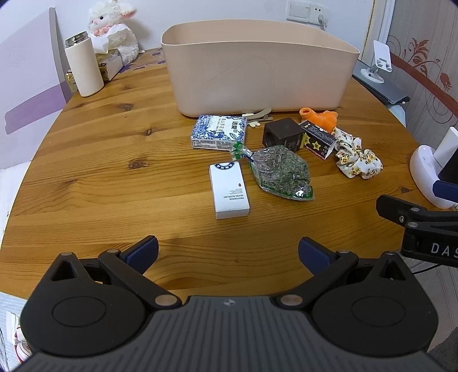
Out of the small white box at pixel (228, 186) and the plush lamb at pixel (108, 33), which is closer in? The small white box.
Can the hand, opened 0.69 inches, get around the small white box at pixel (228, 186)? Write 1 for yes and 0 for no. 0
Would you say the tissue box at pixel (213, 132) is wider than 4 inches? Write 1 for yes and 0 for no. 0
